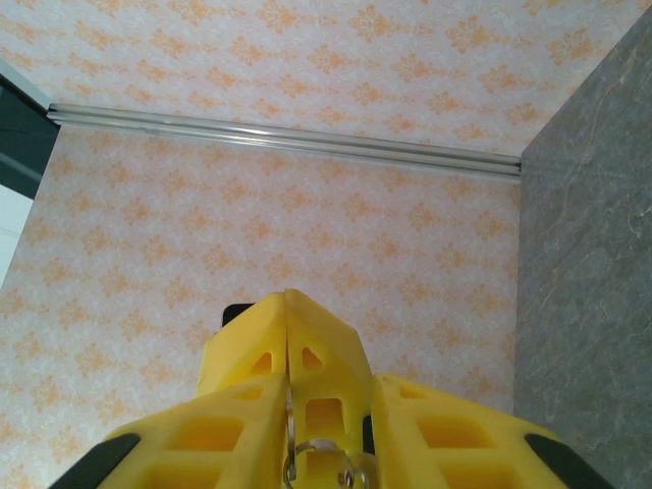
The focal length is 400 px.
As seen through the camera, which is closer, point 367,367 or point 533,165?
point 367,367

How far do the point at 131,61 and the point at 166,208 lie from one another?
26.5cm

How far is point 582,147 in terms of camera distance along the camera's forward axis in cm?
49.4

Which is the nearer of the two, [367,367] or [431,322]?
[367,367]

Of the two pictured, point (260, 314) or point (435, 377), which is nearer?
point (260, 314)

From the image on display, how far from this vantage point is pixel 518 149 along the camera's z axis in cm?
71.9

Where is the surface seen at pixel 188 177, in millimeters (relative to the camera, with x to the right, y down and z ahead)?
(-282, -127, 795)

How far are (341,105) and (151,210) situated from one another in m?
0.421

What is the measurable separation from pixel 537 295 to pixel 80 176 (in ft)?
2.837

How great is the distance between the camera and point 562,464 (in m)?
0.057

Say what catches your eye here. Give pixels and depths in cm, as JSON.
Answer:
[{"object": "key", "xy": [292, 448], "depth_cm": 9.6}]

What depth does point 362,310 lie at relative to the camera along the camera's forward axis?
70.9 centimetres

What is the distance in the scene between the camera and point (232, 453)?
2.33 inches

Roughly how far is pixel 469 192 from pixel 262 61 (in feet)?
1.438

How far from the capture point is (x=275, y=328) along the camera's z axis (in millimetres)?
99

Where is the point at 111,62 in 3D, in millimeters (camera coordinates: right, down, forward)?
(-371, -303, 670)

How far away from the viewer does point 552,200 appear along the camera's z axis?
553mm

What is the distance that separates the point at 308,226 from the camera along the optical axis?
0.756m
